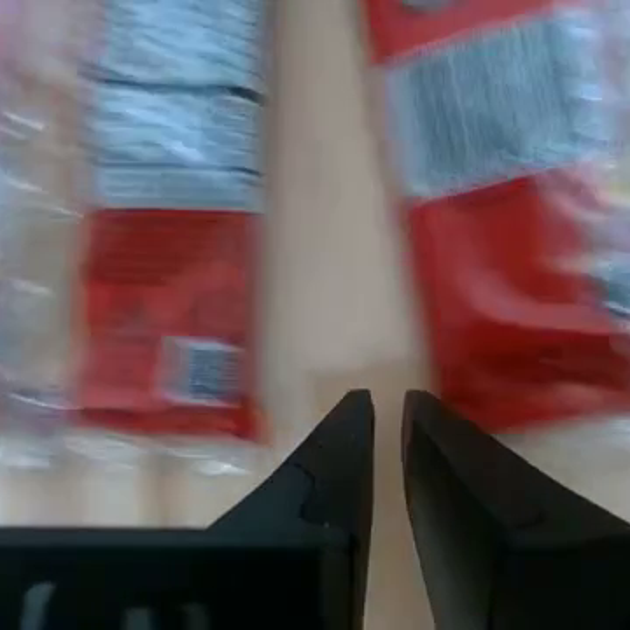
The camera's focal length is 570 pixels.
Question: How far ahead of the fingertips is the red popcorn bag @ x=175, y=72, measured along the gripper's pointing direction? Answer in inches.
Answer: 2

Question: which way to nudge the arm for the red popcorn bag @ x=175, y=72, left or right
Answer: left

